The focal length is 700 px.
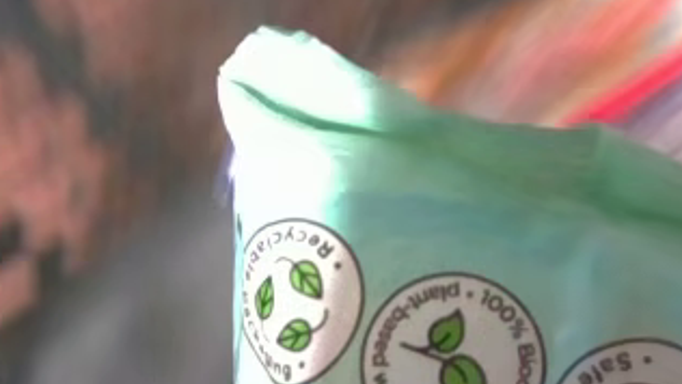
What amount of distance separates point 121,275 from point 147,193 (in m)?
0.030

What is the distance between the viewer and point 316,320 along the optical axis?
0.068 metres

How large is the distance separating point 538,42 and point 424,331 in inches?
6.77

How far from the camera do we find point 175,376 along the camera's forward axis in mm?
215

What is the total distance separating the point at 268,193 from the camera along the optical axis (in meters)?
0.075

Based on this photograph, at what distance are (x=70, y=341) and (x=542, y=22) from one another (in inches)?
6.80

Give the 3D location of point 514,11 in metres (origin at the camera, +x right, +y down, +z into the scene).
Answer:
(0.055, -0.057, 0.219)

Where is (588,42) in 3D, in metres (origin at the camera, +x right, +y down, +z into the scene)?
(0.078, -0.047, 0.215)

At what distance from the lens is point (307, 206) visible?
0.073 metres

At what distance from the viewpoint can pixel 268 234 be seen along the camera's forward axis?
7.3 centimetres

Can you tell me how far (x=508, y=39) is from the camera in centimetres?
21.7

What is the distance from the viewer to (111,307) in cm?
21.6

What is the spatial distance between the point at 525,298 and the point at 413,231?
0.042 feet

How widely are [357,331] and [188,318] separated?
0.526 ft

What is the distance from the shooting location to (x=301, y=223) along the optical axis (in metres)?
0.072

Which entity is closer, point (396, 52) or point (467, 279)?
point (467, 279)

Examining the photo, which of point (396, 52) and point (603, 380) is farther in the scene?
point (396, 52)

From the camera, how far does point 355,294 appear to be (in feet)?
0.221

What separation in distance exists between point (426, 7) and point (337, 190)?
0.148 metres

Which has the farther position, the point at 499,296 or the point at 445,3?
the point at 445,3

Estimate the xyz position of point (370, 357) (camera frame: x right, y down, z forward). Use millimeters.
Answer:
(3, 15, 65)
